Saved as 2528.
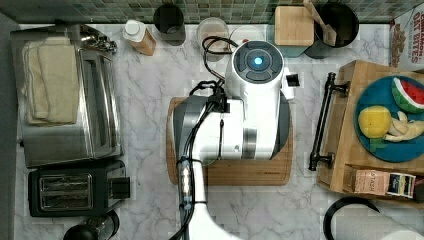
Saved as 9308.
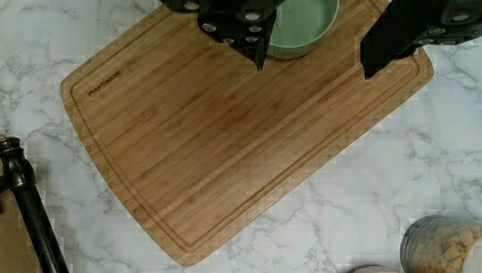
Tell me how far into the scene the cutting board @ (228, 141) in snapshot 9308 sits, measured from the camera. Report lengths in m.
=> 0.445 m
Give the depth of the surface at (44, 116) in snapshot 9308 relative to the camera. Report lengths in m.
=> 0.472 m
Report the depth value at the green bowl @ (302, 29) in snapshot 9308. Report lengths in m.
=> 0.458 m
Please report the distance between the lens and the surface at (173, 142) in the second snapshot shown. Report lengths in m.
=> 0.446 m
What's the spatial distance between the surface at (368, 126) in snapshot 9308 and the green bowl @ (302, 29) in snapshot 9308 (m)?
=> 0.153 m
